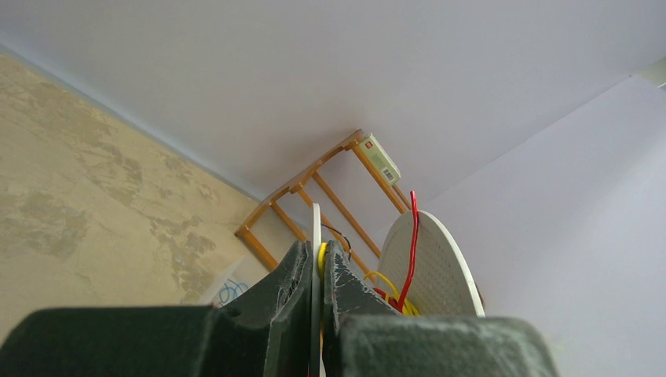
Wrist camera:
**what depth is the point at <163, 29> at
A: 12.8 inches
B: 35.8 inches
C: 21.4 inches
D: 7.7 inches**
C

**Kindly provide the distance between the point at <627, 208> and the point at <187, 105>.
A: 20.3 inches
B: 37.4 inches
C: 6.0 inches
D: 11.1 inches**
B

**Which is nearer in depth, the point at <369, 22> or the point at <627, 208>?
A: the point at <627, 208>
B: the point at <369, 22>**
B

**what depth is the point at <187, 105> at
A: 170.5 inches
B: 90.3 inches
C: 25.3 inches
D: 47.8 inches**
C

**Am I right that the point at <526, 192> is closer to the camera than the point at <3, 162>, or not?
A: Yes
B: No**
B

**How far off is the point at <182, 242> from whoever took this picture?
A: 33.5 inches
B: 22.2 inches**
B

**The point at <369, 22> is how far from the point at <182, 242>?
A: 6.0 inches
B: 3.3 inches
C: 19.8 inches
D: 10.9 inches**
C

